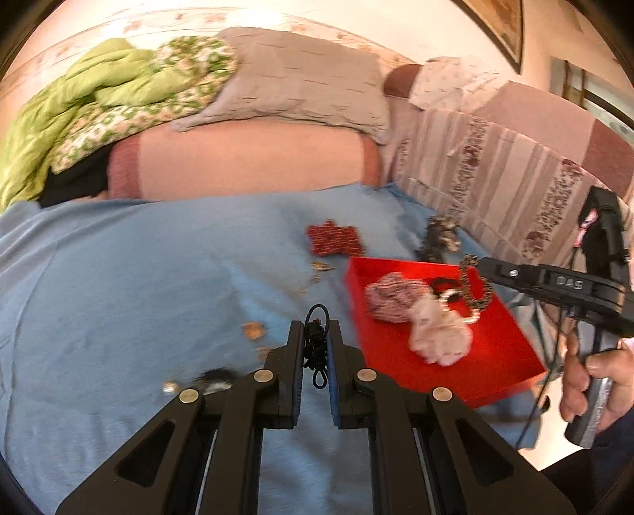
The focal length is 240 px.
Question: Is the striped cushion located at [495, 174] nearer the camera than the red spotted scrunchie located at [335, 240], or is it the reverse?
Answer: The red spotted scrunchie is closer to the camera.

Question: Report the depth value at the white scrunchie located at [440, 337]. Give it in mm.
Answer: The depth is 236 millimeters.

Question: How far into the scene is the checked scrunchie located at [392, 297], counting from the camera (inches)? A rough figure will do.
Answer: Approximately 12 inches.

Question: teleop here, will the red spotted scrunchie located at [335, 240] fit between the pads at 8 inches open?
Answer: yes

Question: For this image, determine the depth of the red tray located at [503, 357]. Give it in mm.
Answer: Estimated at 240 millimeters.

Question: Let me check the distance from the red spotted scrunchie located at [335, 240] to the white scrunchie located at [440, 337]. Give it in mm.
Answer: Around 215 millimeters.

